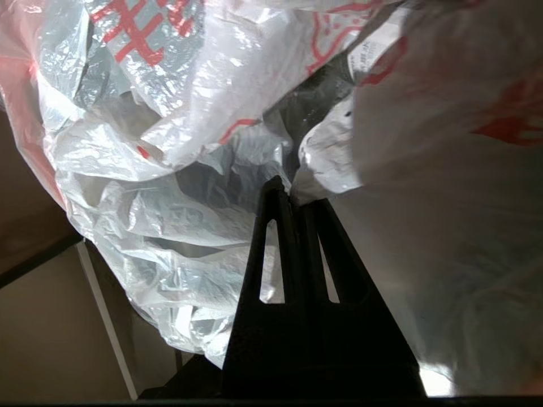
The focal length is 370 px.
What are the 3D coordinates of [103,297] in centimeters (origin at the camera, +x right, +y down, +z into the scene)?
(-40.8, 22.8, 87.1)

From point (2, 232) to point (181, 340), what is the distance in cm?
57.0

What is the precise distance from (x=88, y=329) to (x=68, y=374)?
10.1 centimetres

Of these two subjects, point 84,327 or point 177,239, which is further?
point 84,327

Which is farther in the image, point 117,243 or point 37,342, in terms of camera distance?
point 37,342

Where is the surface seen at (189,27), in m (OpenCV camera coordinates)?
(-0.027, -0.057, 0.117)

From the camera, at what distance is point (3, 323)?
2.103 ft

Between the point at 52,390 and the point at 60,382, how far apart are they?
2.0 cm

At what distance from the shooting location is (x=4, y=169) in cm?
58.9

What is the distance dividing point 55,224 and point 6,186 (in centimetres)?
12.3

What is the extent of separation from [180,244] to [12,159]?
1.914 ft

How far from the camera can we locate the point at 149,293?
0.614 feet

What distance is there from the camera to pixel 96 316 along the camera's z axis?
0.86 meters

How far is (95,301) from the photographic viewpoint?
0.85 meters

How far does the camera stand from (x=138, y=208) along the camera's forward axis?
0.540 ft

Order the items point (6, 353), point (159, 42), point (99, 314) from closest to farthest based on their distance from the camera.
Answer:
point (159, 42)
point (6, 353)
point (99, 314)

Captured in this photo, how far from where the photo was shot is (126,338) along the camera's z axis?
92.0cm

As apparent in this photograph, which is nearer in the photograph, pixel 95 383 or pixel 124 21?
pixel 124 21

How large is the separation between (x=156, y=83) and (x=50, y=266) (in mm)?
737

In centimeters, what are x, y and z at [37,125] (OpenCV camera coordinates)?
(-11.7, -3.9, 17.8)

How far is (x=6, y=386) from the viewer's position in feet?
2.19

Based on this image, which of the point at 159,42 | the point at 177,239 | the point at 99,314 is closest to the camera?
the point at 159,42

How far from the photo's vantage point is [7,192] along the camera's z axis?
23.66 inches
